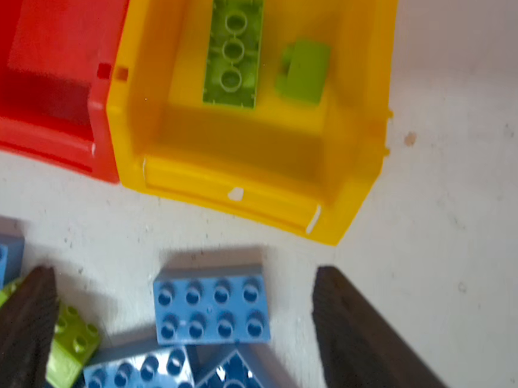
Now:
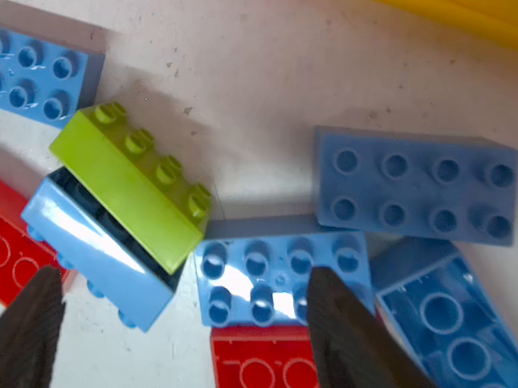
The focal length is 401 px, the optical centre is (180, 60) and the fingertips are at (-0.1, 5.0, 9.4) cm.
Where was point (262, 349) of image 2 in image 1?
out of view
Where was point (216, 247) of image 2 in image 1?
[97, 370]
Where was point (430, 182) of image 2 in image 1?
[212, 305]
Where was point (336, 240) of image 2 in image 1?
[170, 353]
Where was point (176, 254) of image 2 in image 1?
[68, 382]
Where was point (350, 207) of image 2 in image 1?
[170, 330]
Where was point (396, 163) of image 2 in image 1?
[192, 295]
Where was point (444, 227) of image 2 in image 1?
[225, 334]
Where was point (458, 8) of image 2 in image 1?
[201, 199]
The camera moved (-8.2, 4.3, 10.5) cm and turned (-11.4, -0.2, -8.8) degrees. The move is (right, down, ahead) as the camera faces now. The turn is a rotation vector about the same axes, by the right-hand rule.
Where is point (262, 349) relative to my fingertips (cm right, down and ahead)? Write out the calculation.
In image 1: out of view, so can't triangulate
Depth ~ 14.9 cm
Right of the camera ~ 3.1 cm
Down from the camera ~ 10.1 cm
From the fingertips = (right, down, depth) - fingertips = (3.1, 10.1, 14.9) - (-0.1, 5.0, 9.4) = (3.2, 5.1, 5.5) cm
If I closed now, would that point be between the fingertips? no
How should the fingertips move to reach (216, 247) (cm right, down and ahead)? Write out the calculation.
In image 1: (97, 370)
Lens distortion: small
Corrected for the turn = (97, 370) rotated by (11.4, 0.2, 8.8) degrees = (72, 245)
Parallax in x = 72 - 216 = -144 px
Pixels from centre = 72 - 180 = -108 px
Depth = (focal length * move right - pixels from centre * move ahead) / parallax = (401 * (-8.2) - (-108) * 10.5) / (-144) = (-3288.2 - (-1134)) / (-144) = -2154.2 / (-144) = 15.0 cm
Right of the camera ~ 1.3 cm
Down from the camera ~ 6.5 cm
From the fingertips = (right, down, depth) - fingertips = (1.3, 6.5, 15.0) - (-0.1, 5.0, 9.4) = (1.4, 1.5, 5.6) cm
If I closed now, would that point be between the fingertips? no
